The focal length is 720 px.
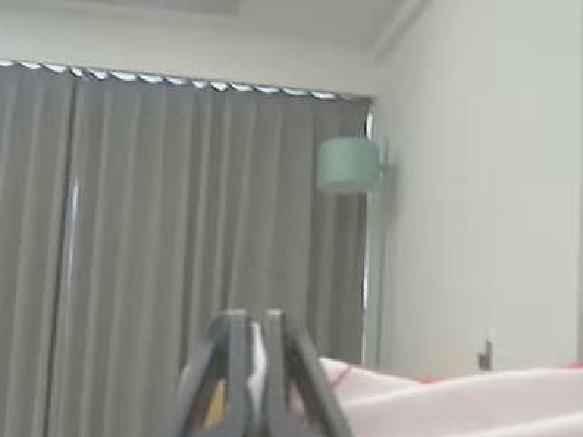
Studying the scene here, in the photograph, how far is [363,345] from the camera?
11.916 feet

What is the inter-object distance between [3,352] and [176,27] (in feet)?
6.086

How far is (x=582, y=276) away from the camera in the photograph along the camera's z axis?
182.4 cm

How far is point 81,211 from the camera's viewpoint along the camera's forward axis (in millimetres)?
3539

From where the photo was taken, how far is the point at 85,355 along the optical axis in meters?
3.424

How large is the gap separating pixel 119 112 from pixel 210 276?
0.955m

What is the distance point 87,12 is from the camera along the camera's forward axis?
3.671 m

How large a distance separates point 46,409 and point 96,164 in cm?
123.4

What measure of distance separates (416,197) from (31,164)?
1871 mm

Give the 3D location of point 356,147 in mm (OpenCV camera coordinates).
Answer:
(280, -308, 3214)

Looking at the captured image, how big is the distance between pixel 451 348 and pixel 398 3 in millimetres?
1705

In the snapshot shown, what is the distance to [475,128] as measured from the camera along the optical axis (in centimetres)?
256.4

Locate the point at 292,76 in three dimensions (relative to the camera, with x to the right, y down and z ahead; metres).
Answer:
(0.003, -0.734, 3.830)

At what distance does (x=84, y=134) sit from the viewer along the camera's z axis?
3.606 metres

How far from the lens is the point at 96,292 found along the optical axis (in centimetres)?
348.7

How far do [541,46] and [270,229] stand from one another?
6.053ft

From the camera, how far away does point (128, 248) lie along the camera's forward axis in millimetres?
3554

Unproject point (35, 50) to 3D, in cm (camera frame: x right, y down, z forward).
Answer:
(-127.6, -83.8, 359.1)
